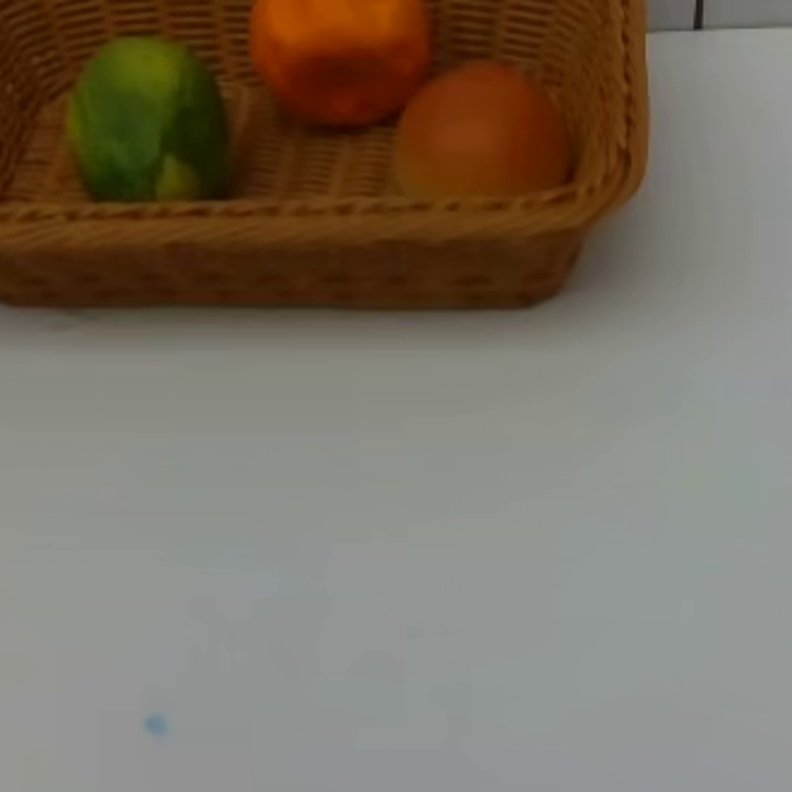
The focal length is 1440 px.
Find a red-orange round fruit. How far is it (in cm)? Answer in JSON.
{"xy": [483, 133], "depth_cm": 52.9}
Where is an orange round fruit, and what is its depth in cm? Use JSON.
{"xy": [339, 20], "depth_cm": 56.7}
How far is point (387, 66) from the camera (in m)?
0.581
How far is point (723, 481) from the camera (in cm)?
48.0
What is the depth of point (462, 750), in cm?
42.1
